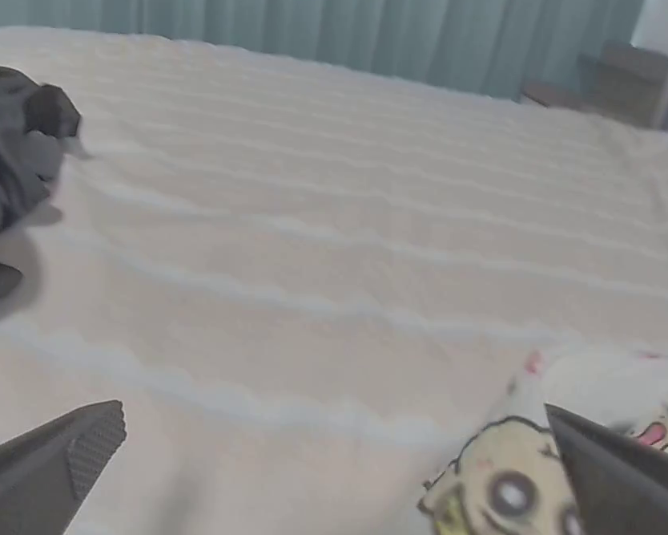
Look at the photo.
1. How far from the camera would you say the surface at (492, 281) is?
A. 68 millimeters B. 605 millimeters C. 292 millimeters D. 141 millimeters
C.
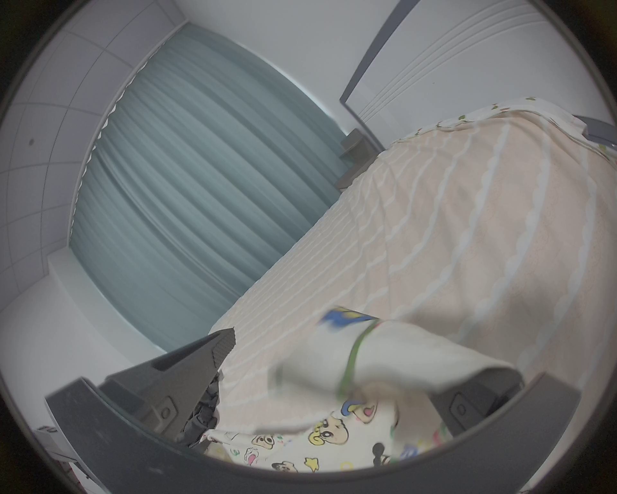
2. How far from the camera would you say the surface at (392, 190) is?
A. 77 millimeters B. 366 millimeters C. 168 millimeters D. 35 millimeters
B.
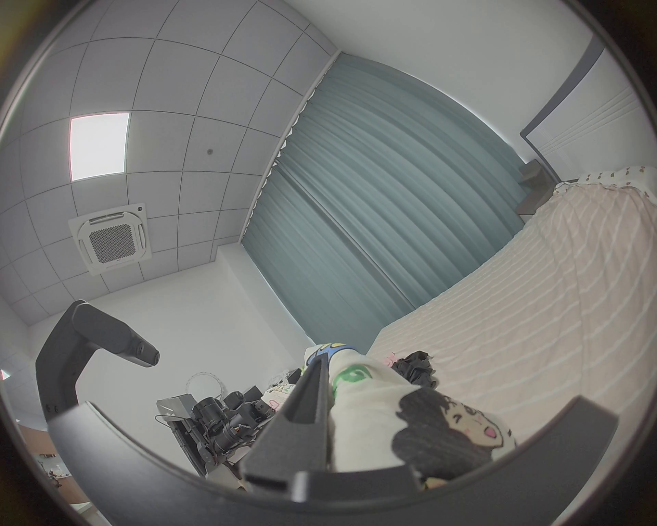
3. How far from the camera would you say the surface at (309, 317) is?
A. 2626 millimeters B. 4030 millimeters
A.
